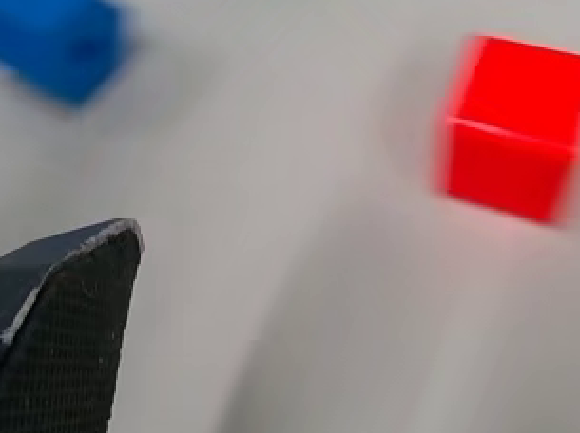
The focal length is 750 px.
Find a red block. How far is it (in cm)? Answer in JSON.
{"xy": [522, 126], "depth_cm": 15.5}
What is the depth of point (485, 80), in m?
0.163
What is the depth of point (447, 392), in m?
0.149
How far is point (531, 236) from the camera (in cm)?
17.1
